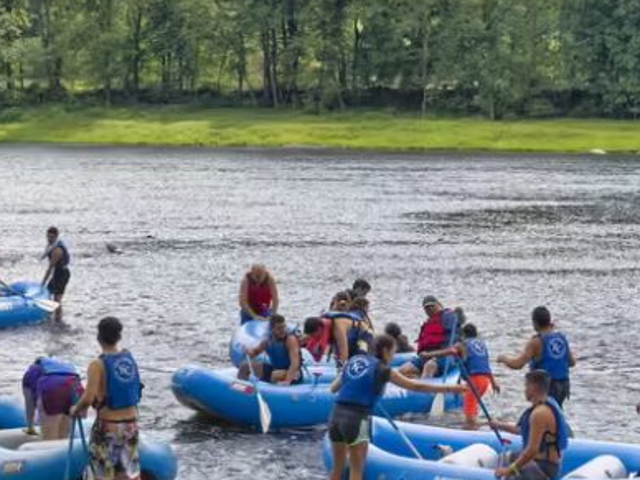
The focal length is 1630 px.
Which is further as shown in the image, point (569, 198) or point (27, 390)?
point (569, 198)

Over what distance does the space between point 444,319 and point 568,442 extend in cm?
561

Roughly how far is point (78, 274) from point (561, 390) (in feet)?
78.1

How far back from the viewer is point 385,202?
63894 mm

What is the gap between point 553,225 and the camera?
54566mm

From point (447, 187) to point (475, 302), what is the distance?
35512mm

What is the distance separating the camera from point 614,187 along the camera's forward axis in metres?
71.7

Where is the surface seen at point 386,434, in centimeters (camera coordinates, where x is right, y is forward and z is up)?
(79, 1921, -230)

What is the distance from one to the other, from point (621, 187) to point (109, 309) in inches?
1587

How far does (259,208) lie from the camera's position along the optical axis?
6132 cm

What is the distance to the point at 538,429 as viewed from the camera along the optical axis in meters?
16.9

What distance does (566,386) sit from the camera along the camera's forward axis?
811 inches

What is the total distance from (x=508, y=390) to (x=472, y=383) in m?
4.02

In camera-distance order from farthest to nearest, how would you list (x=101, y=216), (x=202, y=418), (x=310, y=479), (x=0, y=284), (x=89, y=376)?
(x=101, y=216) → (x=0, y=284) → (x=202, y=418) → (x=310, y=479) → (x=89, y=376)

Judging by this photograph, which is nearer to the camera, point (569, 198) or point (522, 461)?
point (522, 461)

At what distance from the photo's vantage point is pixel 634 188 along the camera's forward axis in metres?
70.6

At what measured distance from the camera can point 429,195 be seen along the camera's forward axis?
6708 cm

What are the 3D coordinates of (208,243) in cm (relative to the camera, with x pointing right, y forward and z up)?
(-329, 4912, -11)

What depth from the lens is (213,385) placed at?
22639 millimetres

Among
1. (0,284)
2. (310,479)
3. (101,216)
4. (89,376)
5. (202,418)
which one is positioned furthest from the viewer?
(101,216)

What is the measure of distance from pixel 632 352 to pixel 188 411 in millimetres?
9374

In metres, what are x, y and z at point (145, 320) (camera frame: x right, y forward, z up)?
(-3.54, 33.75, -1.66)

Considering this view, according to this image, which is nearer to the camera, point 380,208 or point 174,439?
point 174,439
